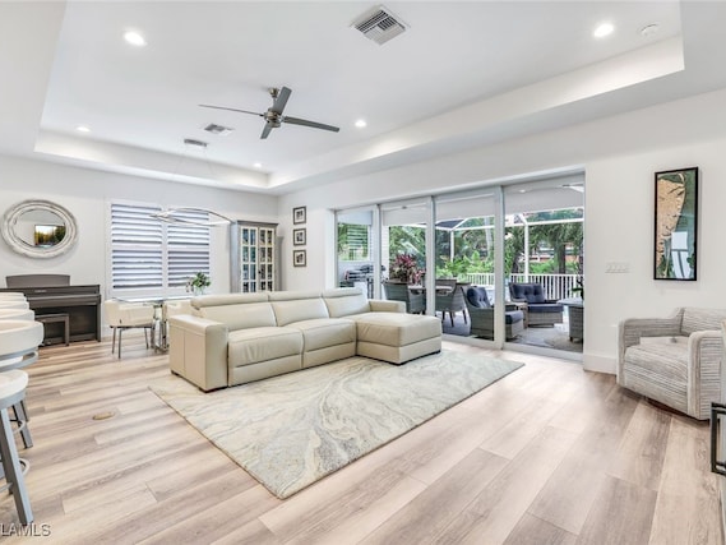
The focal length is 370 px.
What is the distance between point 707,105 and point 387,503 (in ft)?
14.2

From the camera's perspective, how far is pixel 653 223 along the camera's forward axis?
360 centimetres

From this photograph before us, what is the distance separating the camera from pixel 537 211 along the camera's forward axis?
480cm

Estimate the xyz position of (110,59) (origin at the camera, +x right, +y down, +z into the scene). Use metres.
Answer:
(-2.26, -1.91, 3.34)

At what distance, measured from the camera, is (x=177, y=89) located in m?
3.93

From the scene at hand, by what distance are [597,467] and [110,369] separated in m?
4.66

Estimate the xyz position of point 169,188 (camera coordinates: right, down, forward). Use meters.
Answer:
(-3.59, -1.56, 6.86)

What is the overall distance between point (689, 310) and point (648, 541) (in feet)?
8.32

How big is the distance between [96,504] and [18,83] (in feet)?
11.6

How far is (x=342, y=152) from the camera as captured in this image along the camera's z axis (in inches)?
234

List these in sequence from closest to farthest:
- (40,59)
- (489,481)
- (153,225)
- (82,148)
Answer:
1. (489,481)
2. (40,59)
3. (82,148)
4. (153,225)

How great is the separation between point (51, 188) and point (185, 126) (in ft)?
8.47

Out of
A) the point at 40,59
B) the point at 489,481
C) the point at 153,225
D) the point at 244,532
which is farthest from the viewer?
the point at 153,225

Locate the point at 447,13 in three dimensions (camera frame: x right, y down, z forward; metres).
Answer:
(0.63, -1.92, 2.70)

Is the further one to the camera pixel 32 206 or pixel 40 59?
pixel 32 206

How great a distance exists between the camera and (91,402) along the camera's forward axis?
317 centimetres

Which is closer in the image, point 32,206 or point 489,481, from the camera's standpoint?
point 489,481

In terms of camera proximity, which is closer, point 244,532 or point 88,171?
point 244,532

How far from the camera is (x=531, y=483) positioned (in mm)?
1975

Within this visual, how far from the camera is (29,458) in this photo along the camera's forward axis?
2.27 meters

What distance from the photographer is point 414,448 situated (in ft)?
7.74

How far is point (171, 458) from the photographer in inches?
89.7

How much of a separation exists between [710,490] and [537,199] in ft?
11.9
